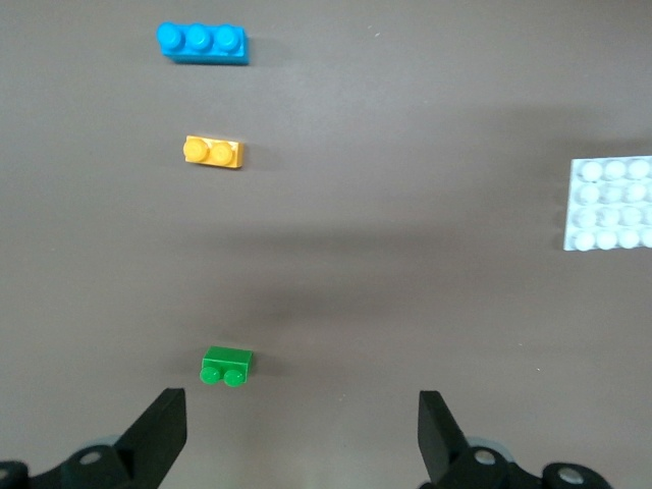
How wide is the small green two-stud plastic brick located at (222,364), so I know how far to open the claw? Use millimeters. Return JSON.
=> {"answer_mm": 63}
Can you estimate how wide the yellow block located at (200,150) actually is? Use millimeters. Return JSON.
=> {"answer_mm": 30}
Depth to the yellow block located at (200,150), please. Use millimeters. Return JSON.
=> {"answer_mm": 462}
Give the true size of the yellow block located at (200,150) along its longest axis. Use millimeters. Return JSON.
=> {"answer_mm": 68}
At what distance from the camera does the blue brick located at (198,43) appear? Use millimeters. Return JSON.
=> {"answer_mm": 432}
